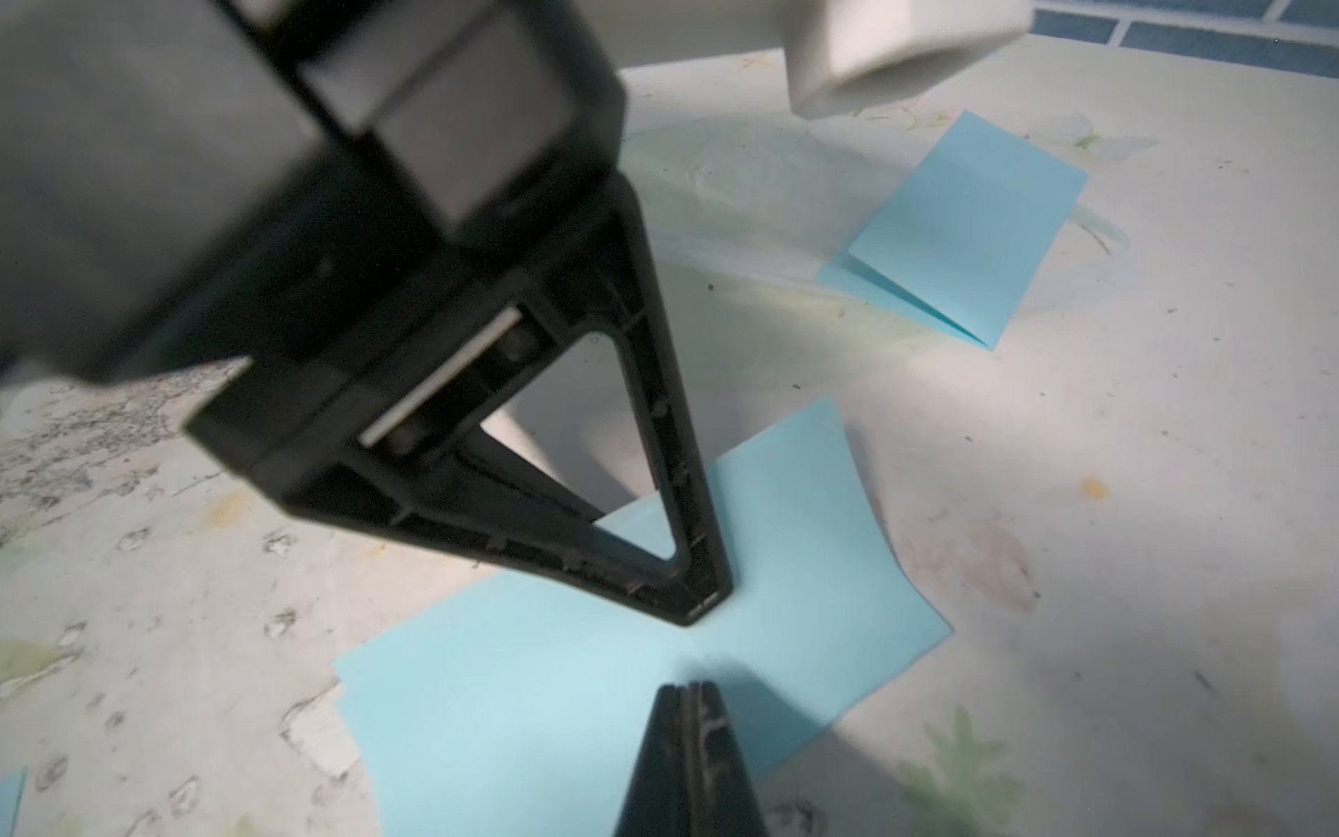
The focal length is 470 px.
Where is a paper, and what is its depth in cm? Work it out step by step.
Position in the image: (495, 707)
Edges: (378, 807), (884, 538)
Apparent size = √((884 - 378)² + (807 - 538)²) = 573 px
True size ≈ 12.2 cm
Distance from the camera = focal length · true size / apparent size = 470 · 12.2 / 573 = 10.0 cm
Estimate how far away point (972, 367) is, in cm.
14.8
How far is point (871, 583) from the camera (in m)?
0.110
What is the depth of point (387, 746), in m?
0.100
